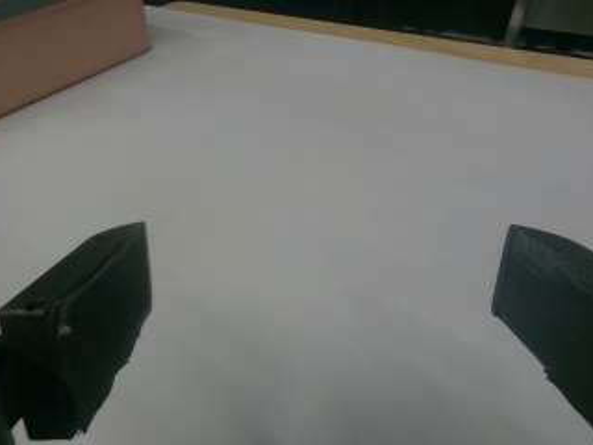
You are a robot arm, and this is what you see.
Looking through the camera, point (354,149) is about 11.5 in away.
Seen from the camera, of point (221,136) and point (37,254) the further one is point (221,136).
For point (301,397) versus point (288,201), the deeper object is point (288,201).
